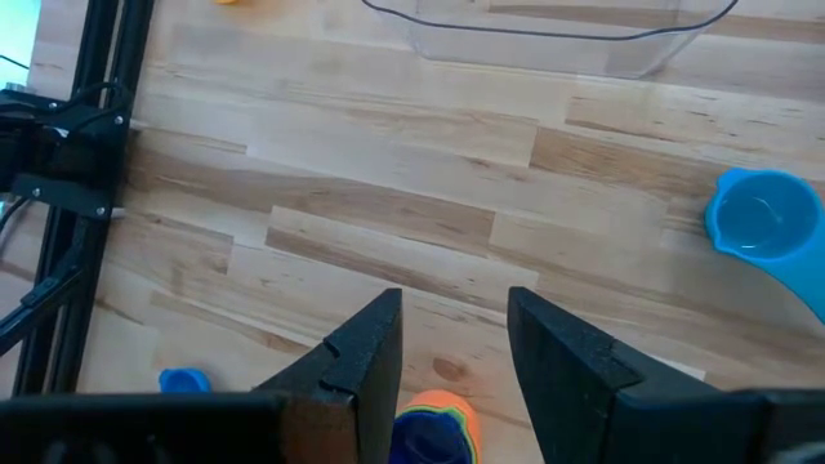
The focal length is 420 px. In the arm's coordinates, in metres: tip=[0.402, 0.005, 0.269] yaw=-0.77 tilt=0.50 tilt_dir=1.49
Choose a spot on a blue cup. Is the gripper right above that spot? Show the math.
Blue cup: at (763, 213)
Going straight down, the gripper lands at: (534, 259)
Error right in the image ≈ 0.166 m
Error up in the image ≈ 0.037 m
Image right, in the arm's axes = (cos(yaw), sin(yaw)) = (cos(-0.77), sin(-0.77)) = (0.718, -0.696)
Image up, in the arm's axes = (-sin(yaw), cos(yaw)) = (0.696, 0.718)
Move = error right × image right + error up × image up = 0.166 × (0.718, -0.696) + 0.037 × (0.696, 0.718) = (0.145, -0.089) m
New position = tip + move = (0.402, 0.005) + (0.145, -0.089) = (0.547, -0.084) m
Distance to move = √(0.145² + (-0.089)²) = 0.170 m
Lined up (within 0.02 m)? 0.170 ≥ 0.02, so no
